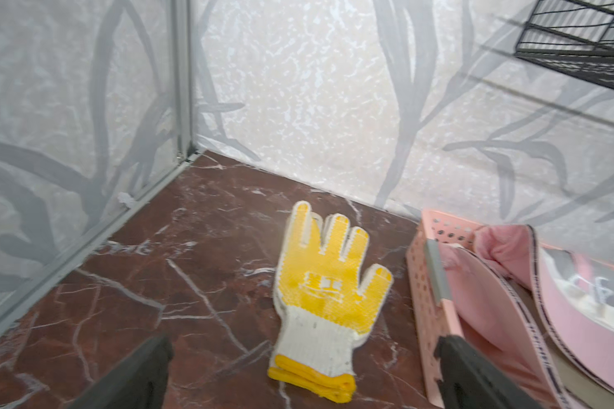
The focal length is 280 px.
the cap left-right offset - Right: 28.7 cm.
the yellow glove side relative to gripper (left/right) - Right.
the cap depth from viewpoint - 26.6 cm.
